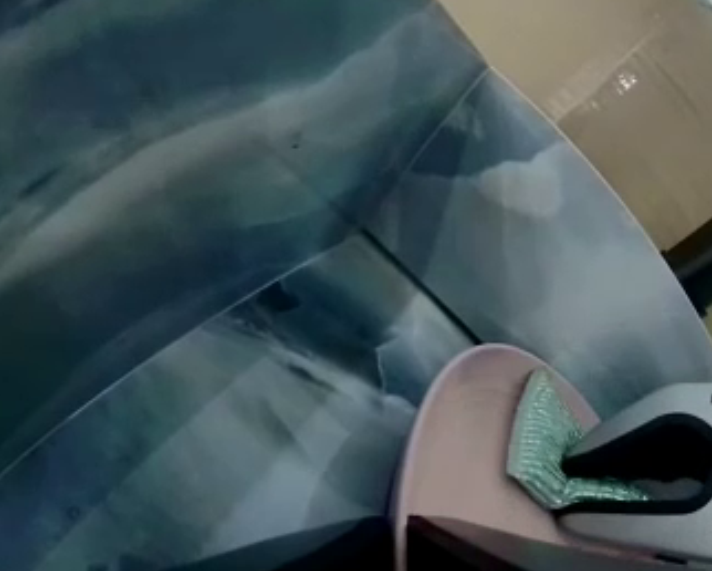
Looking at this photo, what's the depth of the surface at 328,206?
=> about 14.8 centimetres
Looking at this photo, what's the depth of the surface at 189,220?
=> about 7.5 centimetres
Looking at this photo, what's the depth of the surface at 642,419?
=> about 14.1 centimetres
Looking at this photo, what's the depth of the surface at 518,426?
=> about 15.7 centimetres
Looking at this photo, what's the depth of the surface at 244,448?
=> about 9.8 centimetres
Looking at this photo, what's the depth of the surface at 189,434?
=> about 9.1 centimetres
